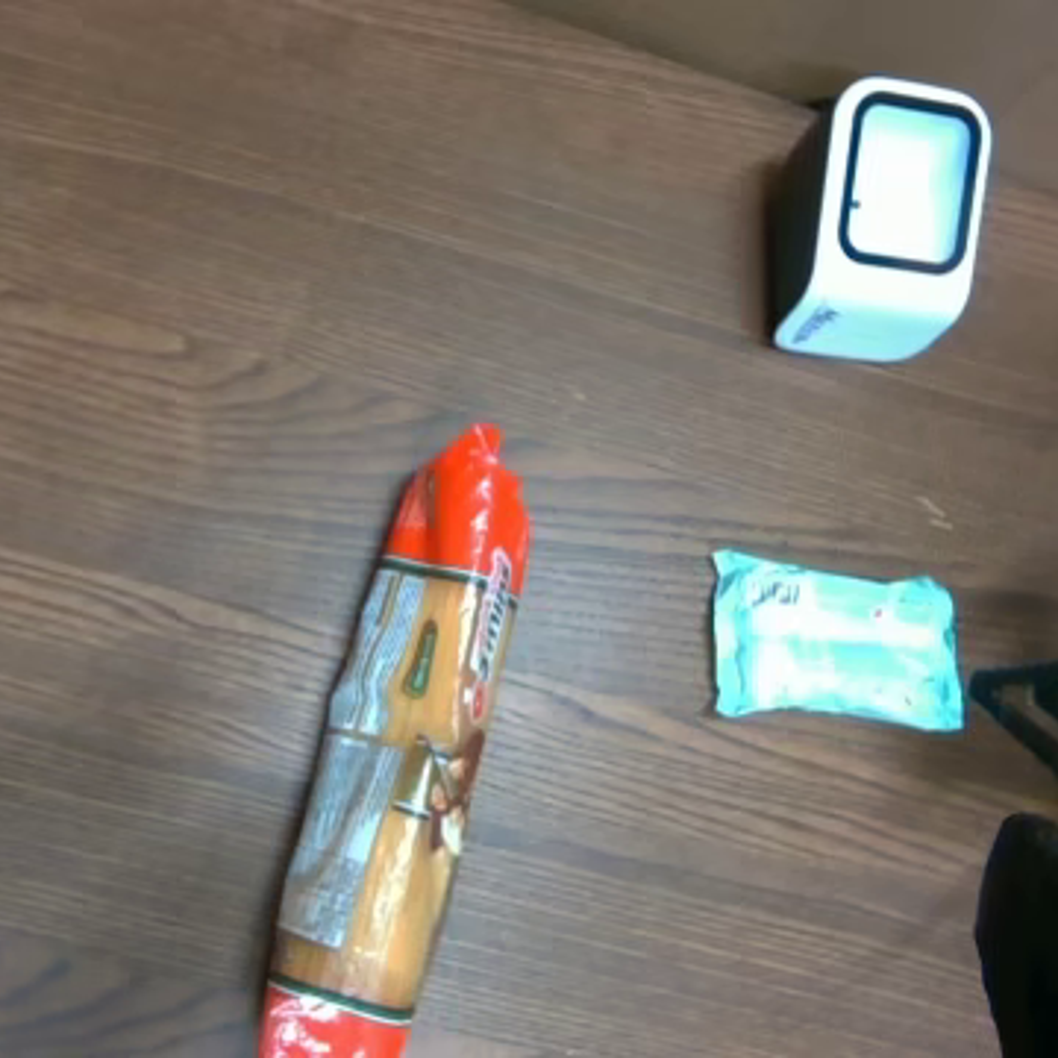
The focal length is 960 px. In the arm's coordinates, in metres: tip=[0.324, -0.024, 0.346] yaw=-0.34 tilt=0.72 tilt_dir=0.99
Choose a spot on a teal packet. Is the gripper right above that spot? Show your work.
Teal packet: pixel (833, 645)
Going straight down, the gripper lands at: (293, 789)
Error right in the image ≈ 0.262 m
Error up in the image ≈ 0.072 m
Image right, in the arm's axes = (cos(yaw), sin(yaw)) = (cos(-0.34), sin(-0.34)) = (0.943, -0.333)
Image up, in the arm's axes = (-sin(yaw), cos(yaw)) = (0.333, 0.943)
Move = error right * image right + error up * image up = 0.262 * (0.943, -0.333) + 0.072 * (0.333, 0.943) = (0.271, -0.019) m
Goal = tip + move = (0.324, -0.024) + (0.271, -0.019) = (0.595, -0.043) m
Distance to move = sqrt(0.271^2 + (-0.019)^2) = 0.272 m
Lined up (within 0.02 m)? 0.272 >= 0.02, so no
